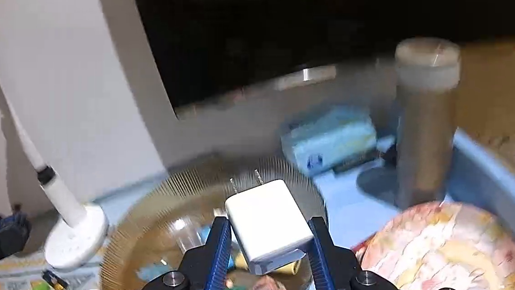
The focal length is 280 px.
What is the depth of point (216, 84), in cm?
32.3
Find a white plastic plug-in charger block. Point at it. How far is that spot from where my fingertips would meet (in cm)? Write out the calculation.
Where the fingertips would meet: at (267, 230), depth ~ 12.9 cm
White plastic plug-in charger block: at (267, 224), depth ~ 11.0 cm
Forward = object depth - fingertip depth = 11.0 - 12.9 = -1.9 cm
Right of the fingertips ~ 0.0 cm
Down from the fingertips ~ -0.8 cm
Total distance = sqrt(forward**2 + right**2 + down**2) = sqrt((-1.9)**2 + 0.0**2 + (-0.8)**2) = 2.1 cm
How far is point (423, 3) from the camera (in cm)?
29.4
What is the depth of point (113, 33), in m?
0.356
